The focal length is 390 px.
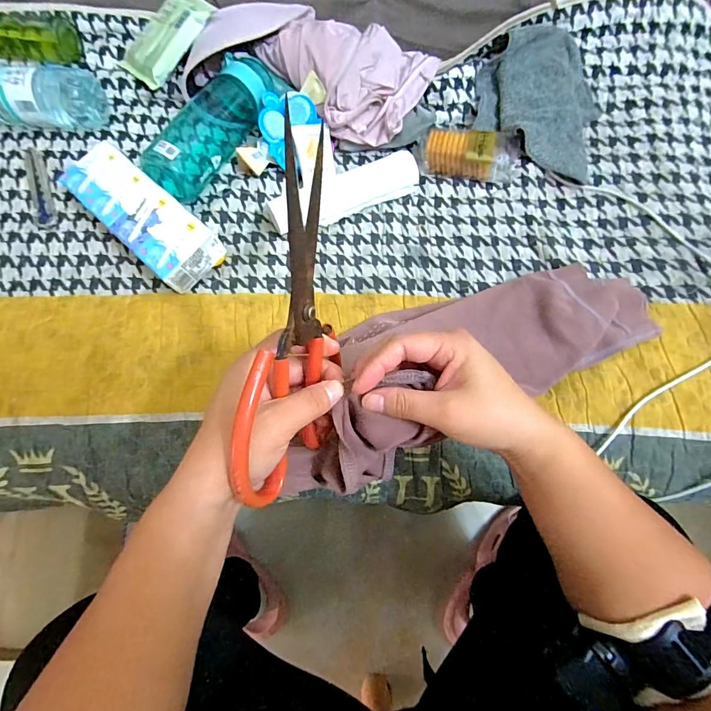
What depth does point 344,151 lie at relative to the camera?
53.2 centimetres

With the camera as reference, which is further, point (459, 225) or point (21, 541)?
point (21, 541)

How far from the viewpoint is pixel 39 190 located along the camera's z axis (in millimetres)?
477

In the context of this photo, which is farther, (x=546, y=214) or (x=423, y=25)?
(x=423, y=25)

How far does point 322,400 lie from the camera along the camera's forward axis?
0.240 metres

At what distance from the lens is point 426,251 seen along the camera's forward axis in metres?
0.473

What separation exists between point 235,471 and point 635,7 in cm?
76.4

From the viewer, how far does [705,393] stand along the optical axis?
37.6cm

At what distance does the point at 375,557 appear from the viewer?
28.38 inches

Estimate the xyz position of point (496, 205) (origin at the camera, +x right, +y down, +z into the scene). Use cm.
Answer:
(17.8, -19.0, 48.8)

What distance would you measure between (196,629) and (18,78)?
0.635 meters

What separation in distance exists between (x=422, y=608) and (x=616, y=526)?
0.569 metres

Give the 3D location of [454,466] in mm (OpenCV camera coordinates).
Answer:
(101, 114, 393)

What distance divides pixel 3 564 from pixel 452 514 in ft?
2.267

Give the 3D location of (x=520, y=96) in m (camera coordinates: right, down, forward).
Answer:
(0.221, -0.347, 0.517)

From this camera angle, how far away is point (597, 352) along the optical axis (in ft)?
1.275

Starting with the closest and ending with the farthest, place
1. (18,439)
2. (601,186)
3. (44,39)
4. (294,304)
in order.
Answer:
(294,304)
(18,439)
(601,186)
(44,39)

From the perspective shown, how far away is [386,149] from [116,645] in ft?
1.866

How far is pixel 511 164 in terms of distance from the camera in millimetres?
503

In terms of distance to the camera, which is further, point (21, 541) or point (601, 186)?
point (21, 541)

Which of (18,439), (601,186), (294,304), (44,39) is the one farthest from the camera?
(44,39)

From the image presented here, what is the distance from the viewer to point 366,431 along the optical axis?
26.0cm

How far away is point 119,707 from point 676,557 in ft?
1.096
